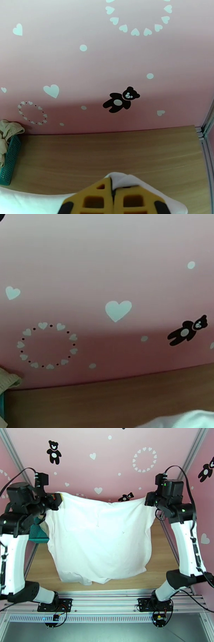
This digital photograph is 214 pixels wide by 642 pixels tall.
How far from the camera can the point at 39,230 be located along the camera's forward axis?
417mm

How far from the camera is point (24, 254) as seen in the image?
43.8 centimetres

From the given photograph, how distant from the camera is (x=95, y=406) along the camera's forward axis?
2.170ft

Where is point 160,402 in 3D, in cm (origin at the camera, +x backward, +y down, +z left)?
(-69.8, 25.9, -16.6)

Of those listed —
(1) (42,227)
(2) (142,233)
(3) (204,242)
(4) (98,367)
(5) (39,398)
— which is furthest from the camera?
(4) (98,367)

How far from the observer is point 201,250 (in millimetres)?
533

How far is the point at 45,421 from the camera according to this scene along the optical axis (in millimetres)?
592

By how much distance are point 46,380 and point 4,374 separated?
15.8 centimetres

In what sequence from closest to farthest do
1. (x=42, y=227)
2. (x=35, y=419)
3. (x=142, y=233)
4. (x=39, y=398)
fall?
(x=42, y=227), (x=142, y=233), (x=35, y=419), (x=39, y=398)

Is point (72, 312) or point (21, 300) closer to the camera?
point (21, 300)

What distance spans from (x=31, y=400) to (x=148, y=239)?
54.0 cm

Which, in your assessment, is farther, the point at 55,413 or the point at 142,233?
the point at 55,413

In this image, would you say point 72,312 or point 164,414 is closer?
point 72,312

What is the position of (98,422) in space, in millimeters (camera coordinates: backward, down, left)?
(-619, 284, 29)

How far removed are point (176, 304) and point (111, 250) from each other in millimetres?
253

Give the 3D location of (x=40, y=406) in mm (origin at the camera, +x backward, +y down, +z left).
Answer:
(-627, 244, 200)

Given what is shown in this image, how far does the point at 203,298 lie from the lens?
0.637 m

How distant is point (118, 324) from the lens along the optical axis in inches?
24.33

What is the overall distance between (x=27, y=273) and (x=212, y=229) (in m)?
0.440

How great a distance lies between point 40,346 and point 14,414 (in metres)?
0.221

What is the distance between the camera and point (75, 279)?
0.508 metres

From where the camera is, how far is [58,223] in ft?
1.375

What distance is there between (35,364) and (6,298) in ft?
0.745
